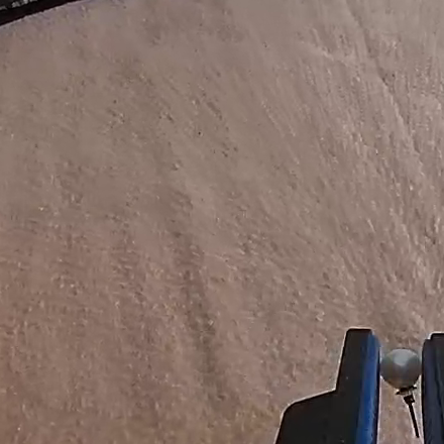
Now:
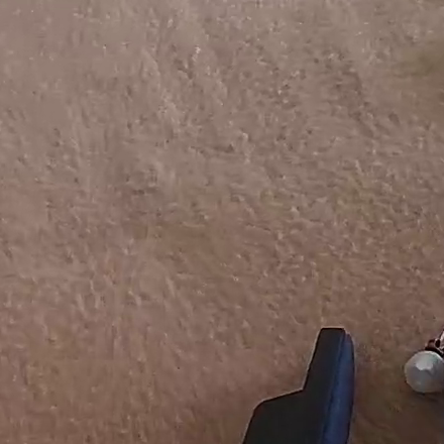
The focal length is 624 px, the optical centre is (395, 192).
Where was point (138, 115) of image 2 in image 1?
[397, 273]
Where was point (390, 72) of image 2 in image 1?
out of view
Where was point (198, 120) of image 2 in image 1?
out of view
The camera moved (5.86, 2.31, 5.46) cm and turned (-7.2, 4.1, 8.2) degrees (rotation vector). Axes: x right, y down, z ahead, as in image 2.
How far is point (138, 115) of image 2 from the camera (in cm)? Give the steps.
Match in image 1: (397, 273)
Lens distortion: too large to triangulate
Depth ~ 16.2 cm
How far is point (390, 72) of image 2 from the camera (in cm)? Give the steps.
Match in image 1: out of view, so can't triangulate
Depth ~ 18.0 cm
